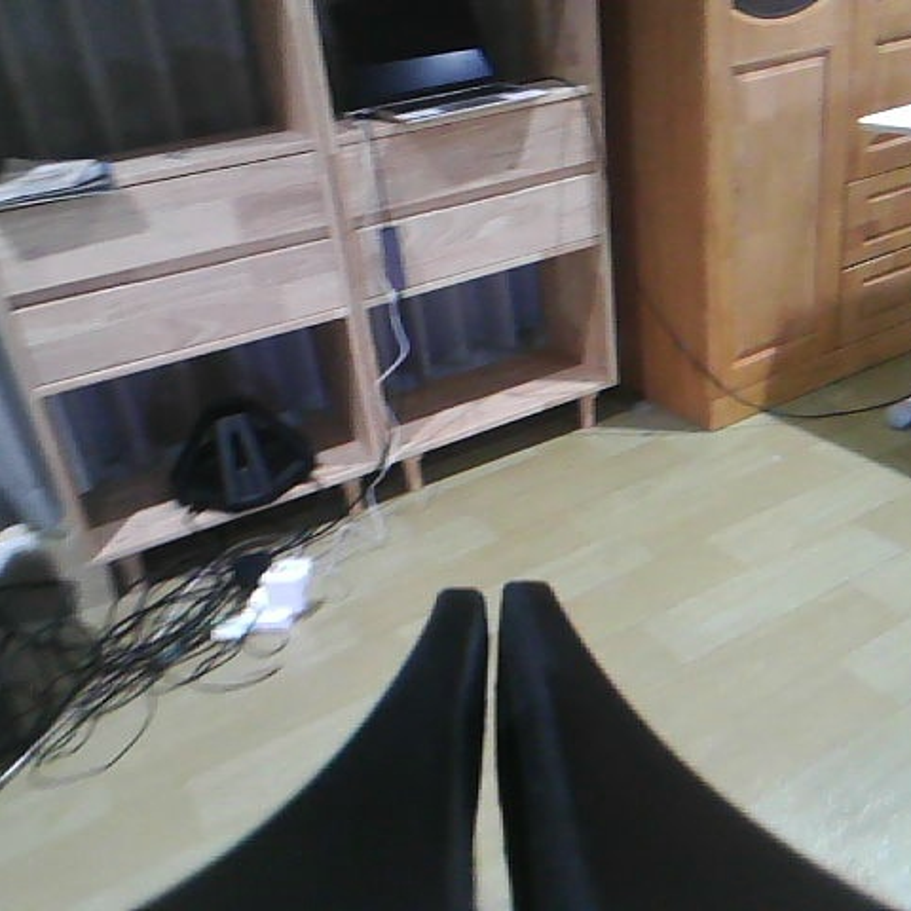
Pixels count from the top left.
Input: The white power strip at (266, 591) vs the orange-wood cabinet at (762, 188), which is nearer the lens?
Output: the white power strip
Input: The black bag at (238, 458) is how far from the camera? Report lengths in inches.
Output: 71.7in
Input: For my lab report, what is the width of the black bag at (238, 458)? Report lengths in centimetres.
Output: 22.3cm
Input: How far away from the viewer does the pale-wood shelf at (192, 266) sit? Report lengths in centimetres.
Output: 162.1cm
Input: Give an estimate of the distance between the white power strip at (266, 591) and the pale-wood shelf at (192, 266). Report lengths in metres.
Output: 0.582m
